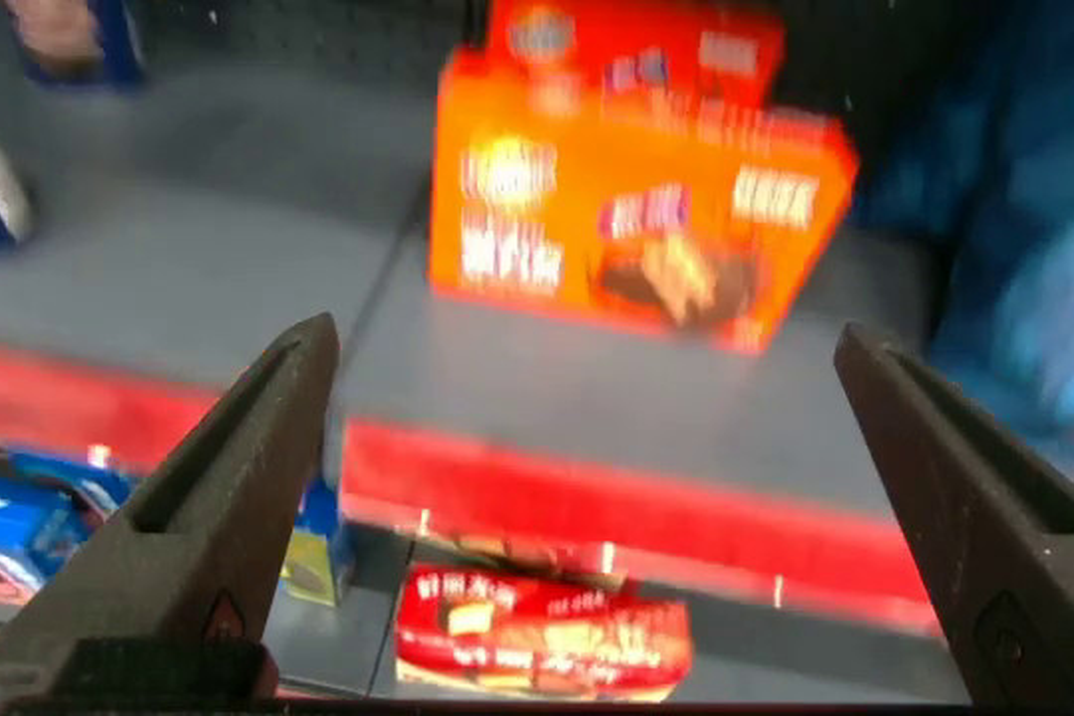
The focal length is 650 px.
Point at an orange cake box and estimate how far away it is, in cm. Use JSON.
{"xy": [639, 209], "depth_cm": 29.4}
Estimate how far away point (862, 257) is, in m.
0.43
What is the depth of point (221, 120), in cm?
42.1
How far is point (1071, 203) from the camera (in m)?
0.29
